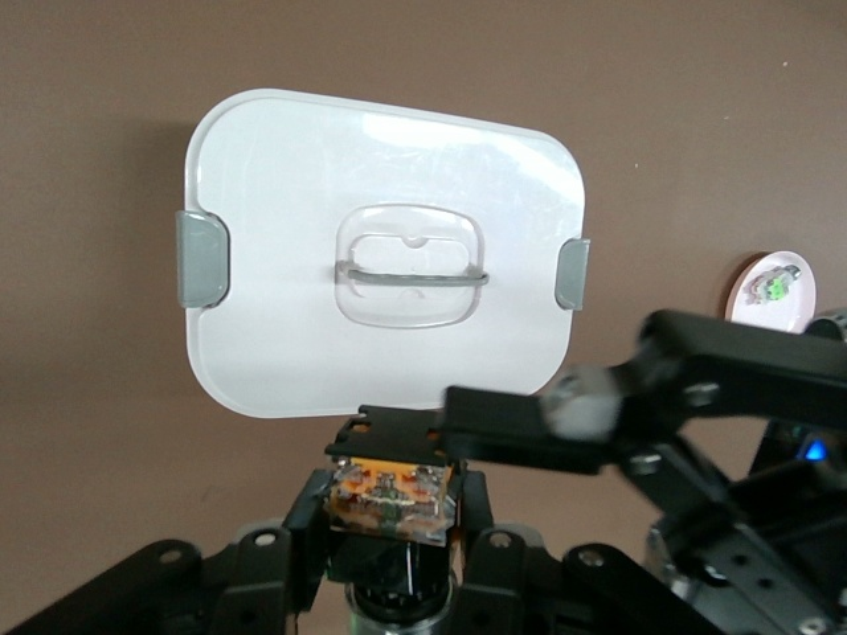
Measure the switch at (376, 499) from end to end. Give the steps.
Physical size ≈ 3.2 cm
Endpoints: (330, 494), (455, 508)
Apparent size = √((455 - 330)² + (508 - 494)²) = 126 px
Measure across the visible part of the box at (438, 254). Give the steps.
Physical size ≈ 32.6 cm
Endpoints: (180, 254), (586, 254)
Apparent size = 586 - 180 = 406 px
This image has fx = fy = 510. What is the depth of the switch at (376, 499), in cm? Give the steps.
Depth = focal length · physical size / apparent size = 510 · 3.2 / 126 = 13.0 cm
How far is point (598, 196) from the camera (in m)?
0.64
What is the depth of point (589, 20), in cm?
58.5
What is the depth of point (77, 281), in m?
0.45
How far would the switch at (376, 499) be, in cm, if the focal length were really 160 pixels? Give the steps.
Depth = focal length · physical size / apparent size = 160 · 3.2 / 126 = 4.1 cm
